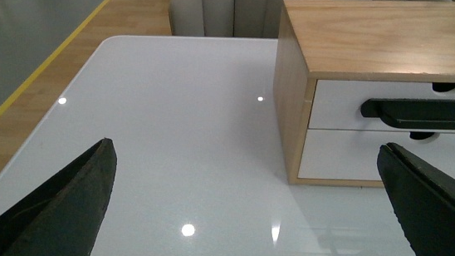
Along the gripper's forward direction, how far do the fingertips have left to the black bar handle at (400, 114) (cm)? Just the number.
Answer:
25.0
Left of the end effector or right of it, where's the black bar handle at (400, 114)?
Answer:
right
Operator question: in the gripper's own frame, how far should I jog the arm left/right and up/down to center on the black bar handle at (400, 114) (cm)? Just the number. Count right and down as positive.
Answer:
21.8, 16.5
